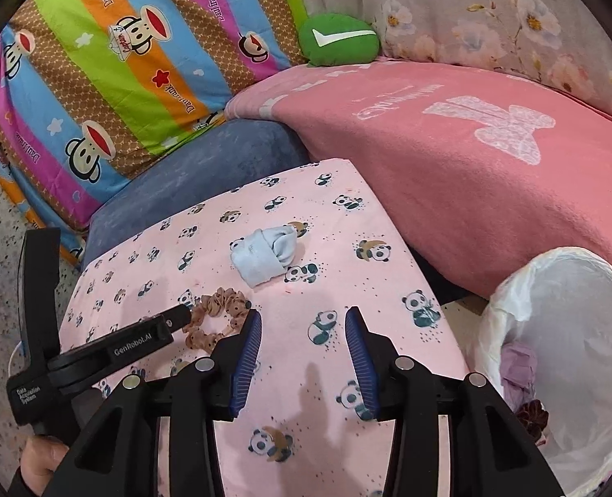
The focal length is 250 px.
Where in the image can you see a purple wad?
[518,365]

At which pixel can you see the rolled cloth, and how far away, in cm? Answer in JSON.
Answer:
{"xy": [261, 255], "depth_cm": 23.8}

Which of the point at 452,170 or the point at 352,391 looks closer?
the point at 352,391

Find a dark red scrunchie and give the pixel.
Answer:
(534, 414)

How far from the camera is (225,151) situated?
63.2 cm

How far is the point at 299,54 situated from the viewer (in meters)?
0.896

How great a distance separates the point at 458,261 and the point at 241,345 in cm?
37.4

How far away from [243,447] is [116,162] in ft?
3.100

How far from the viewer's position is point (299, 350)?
0.649ft

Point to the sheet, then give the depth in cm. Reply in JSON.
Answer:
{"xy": [322, 389], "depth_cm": 17.0}

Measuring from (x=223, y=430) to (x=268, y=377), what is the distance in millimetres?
64

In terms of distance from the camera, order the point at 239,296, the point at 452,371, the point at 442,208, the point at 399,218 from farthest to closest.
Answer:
the point at 399,218
the point at 442,208
the point at 239,296
the point at 452,371

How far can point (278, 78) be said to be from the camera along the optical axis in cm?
84.3

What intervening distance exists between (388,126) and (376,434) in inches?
15.58

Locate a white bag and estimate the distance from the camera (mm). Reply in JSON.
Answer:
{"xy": [501, 308], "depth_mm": 147}

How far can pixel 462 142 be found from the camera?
26.7 centimetres

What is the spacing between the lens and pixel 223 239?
0.327 meters

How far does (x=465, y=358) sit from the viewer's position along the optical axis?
16.0 cm

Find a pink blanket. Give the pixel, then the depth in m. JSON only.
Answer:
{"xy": [465, 165], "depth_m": 0.266}

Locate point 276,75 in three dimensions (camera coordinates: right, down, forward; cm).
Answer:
(-12.1, -71.9, 86.8)

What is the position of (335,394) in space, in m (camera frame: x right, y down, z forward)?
(0.022, 0.108, 0.164)

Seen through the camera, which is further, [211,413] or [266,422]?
[266,422]

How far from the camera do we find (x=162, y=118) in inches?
28.03
